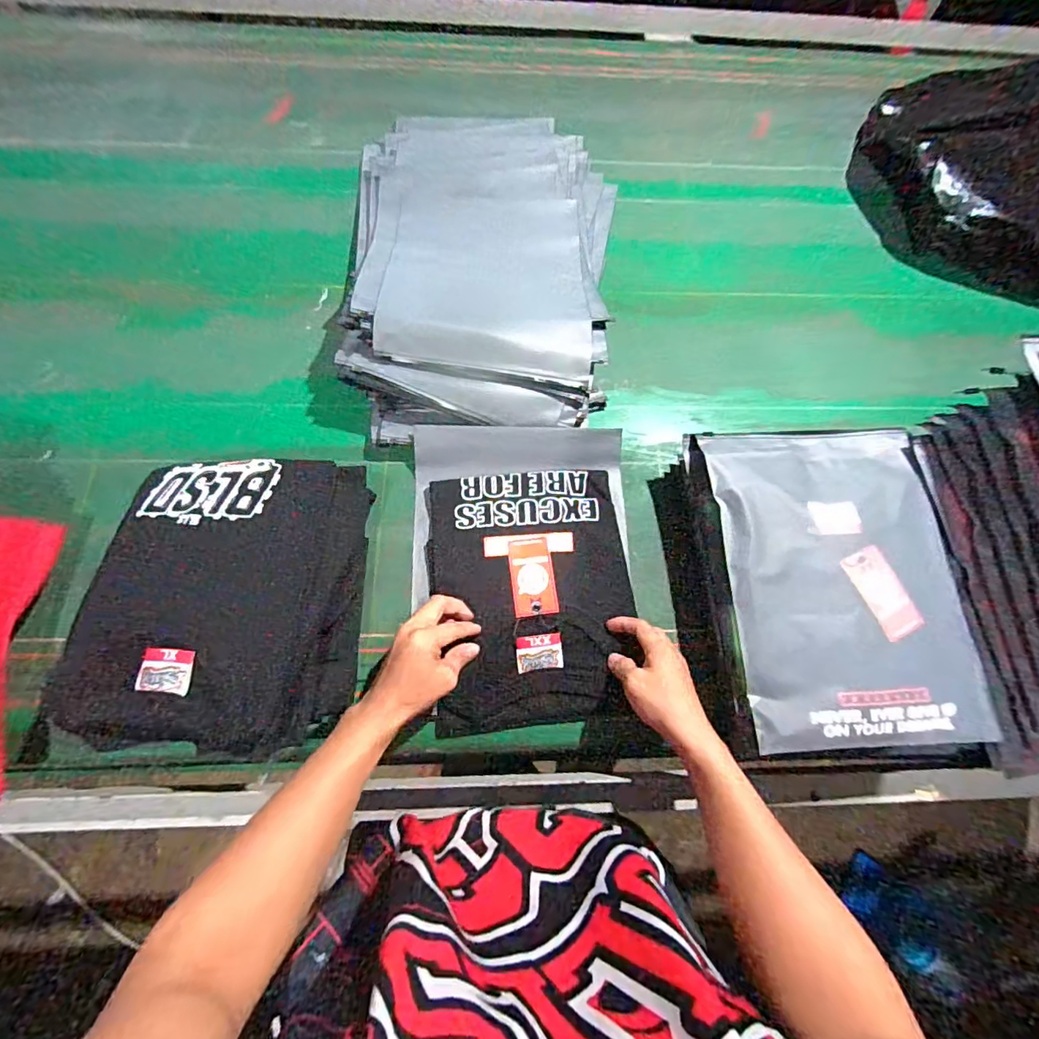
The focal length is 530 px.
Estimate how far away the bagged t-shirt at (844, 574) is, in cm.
54.9
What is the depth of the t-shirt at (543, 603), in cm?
60.3
